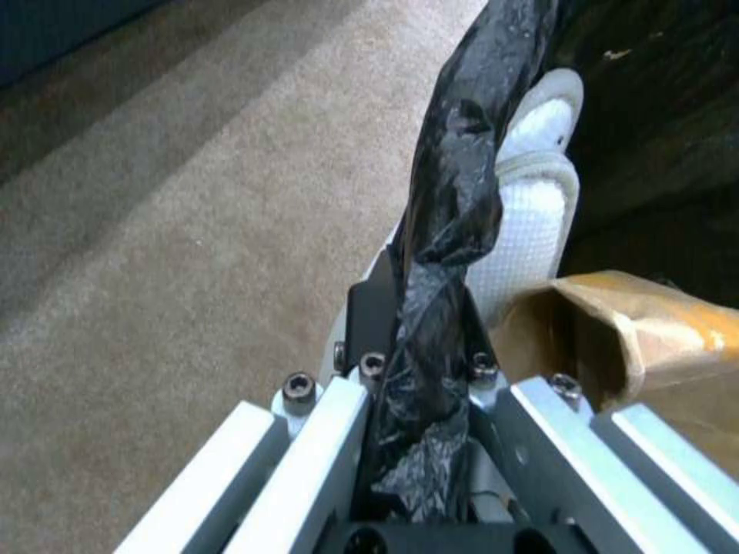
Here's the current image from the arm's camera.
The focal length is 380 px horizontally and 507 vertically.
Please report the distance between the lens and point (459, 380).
9.5cm

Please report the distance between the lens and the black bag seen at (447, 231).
9.6cm

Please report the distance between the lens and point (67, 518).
34.1cm

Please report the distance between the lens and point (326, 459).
7.2cm

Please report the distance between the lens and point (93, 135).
50.4cm

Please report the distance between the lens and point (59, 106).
50.8cm

